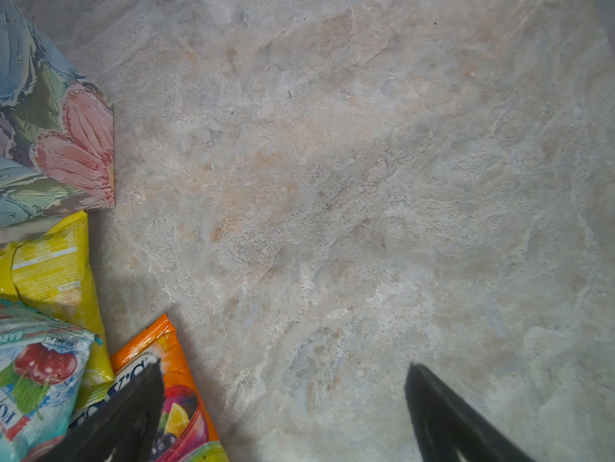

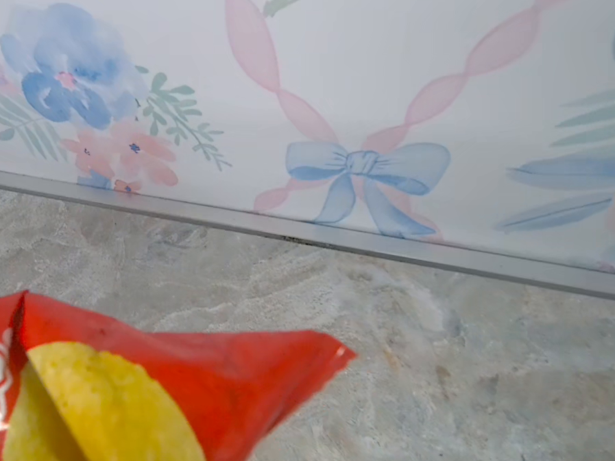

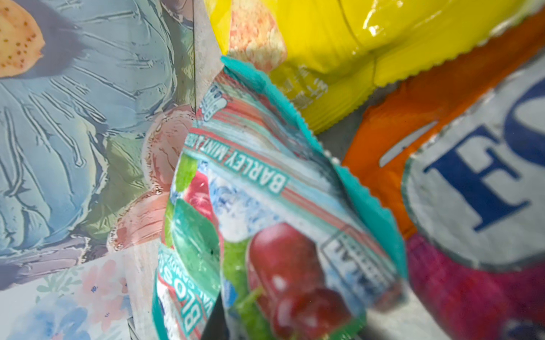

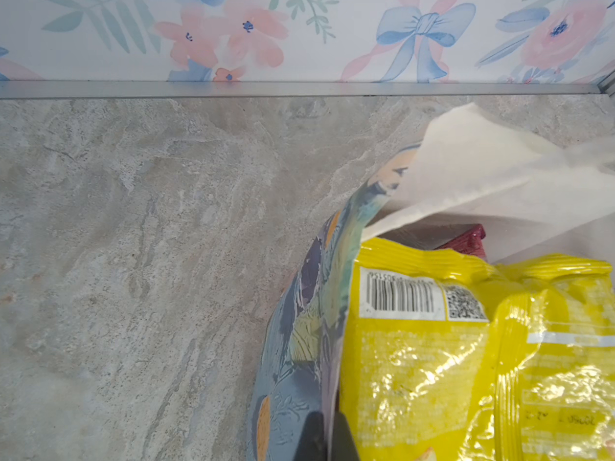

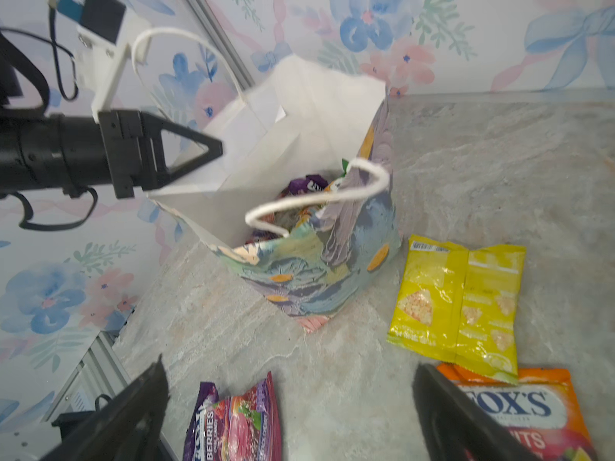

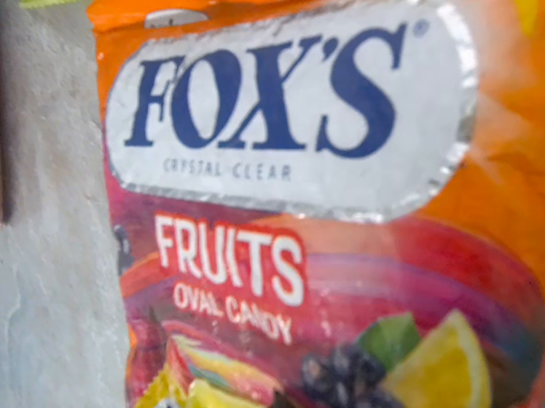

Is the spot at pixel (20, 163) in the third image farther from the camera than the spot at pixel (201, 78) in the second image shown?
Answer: No
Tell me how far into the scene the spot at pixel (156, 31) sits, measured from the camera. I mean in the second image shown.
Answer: 15.7 in
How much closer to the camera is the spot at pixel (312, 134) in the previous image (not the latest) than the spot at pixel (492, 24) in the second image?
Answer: 2.1 in
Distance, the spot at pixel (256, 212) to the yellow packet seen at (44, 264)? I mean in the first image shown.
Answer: 6.7 in
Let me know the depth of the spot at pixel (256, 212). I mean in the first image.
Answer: 9.2 in
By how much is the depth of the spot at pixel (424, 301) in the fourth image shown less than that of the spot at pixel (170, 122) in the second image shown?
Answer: 13.9 in
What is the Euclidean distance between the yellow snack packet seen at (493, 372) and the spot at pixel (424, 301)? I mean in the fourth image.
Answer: 1.6 in
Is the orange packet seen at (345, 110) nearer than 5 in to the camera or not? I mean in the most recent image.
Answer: Yes
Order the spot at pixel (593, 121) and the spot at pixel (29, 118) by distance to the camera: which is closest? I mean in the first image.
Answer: The spot at pixel (29, 118)
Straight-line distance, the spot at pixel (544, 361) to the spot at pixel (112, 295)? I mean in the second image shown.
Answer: 15.9 in
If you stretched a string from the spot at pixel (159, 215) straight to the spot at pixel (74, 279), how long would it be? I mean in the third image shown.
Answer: 20.8 in
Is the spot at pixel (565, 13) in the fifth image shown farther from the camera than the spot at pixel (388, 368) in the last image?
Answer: Yes
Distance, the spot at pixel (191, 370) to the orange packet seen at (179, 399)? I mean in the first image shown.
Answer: 1.1 in
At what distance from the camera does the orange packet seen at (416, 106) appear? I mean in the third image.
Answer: 3.2 in
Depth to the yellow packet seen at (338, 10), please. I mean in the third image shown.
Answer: 3.1 in
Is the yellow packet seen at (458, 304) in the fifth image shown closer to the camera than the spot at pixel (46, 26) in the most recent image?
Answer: No
